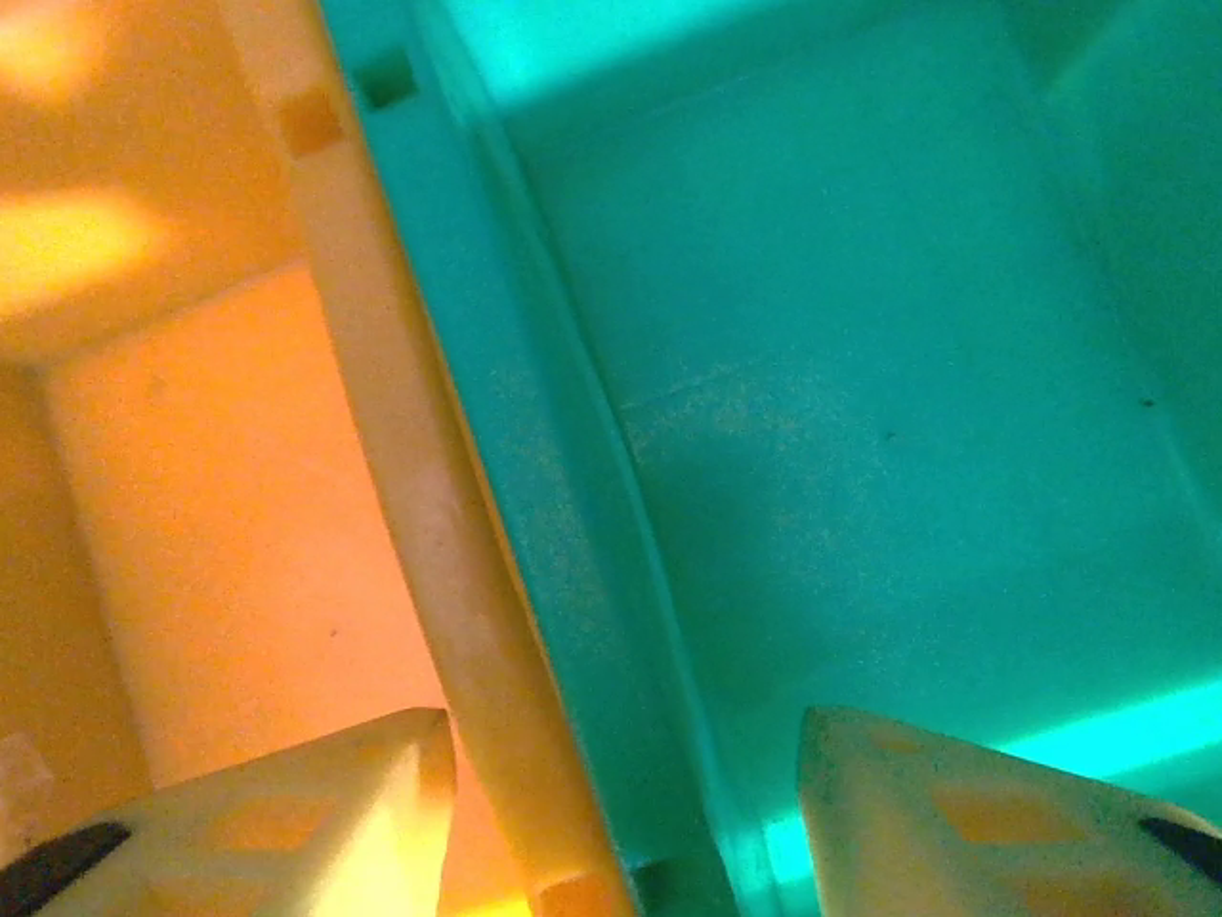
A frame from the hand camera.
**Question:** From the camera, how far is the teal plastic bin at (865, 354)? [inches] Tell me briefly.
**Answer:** The camera is separated from the teal plastic bin at (865, 354) by 5.8 inches.

